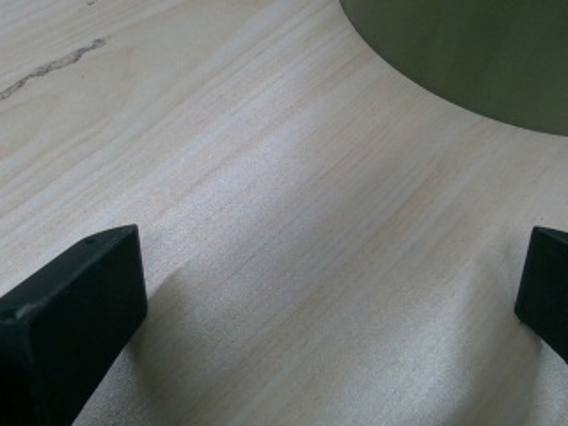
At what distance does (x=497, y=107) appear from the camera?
4.77 inches

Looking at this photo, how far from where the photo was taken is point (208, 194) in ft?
0.37

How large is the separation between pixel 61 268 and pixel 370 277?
70 millimetres

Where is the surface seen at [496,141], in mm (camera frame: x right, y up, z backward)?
(67, 23, -119)

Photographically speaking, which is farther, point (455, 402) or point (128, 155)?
point (128, 155)

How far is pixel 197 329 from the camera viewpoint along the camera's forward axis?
97 millimetres

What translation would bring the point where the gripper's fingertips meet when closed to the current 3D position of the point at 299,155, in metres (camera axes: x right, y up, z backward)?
(-0.009, 0.025, -0.005)

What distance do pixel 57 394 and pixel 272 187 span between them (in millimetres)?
72

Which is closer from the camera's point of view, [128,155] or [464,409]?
[464,409]

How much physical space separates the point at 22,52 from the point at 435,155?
14.9 cm

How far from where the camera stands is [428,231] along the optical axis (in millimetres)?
107

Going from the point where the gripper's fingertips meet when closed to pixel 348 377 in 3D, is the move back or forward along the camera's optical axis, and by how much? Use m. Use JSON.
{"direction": "back", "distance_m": 0.022}

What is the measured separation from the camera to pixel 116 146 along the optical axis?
0.12 m

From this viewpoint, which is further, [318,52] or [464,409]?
[318,52]

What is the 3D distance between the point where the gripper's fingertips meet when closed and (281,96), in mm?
51

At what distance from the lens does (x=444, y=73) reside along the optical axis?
12.2cm

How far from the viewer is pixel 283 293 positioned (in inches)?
3.94

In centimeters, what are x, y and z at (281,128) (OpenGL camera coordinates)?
(-0.1, 2.7, -12.3)

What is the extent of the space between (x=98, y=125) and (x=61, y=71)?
3.0 cm

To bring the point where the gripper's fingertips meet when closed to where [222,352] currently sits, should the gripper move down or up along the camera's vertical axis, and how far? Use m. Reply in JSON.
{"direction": "down", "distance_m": 0.026}

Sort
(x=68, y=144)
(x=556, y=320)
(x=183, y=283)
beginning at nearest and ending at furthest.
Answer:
(x=556, y=320), (x=183, y=283), (x=68, y=144)

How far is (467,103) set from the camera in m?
0.12

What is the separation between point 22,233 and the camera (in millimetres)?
109

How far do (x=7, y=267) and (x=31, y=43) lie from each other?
8.7 centimetres

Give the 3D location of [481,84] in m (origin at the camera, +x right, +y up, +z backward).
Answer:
(0.061, 0.040, -0.117)

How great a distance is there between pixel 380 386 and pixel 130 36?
143 millimetres

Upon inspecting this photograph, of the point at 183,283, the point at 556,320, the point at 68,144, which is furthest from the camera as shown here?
the point at 68,144
